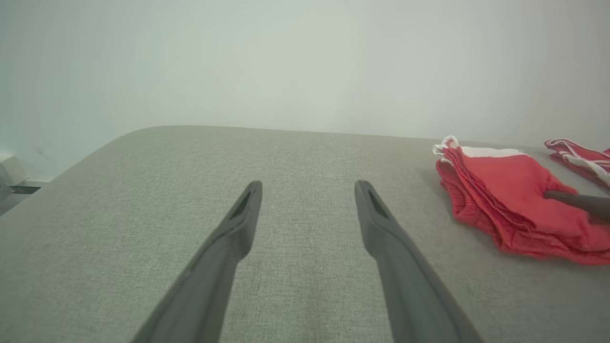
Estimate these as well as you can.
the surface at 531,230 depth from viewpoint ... 20.4 cm.
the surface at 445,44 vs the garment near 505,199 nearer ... The garment near 505,199.
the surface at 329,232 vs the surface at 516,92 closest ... The surface at 329,232.
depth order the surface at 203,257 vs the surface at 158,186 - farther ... The surface at 158,186.
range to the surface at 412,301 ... 6.1 cm.
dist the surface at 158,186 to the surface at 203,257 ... 26.4 cm.
